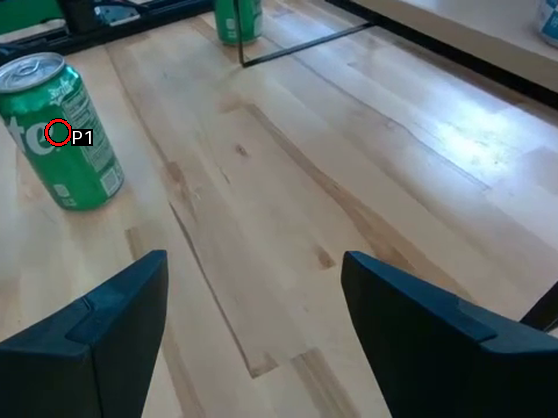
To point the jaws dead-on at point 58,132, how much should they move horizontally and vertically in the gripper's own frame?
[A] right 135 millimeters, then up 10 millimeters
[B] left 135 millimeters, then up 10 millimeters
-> [B]
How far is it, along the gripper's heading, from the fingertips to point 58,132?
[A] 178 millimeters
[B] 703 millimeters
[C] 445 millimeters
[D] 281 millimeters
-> [A]
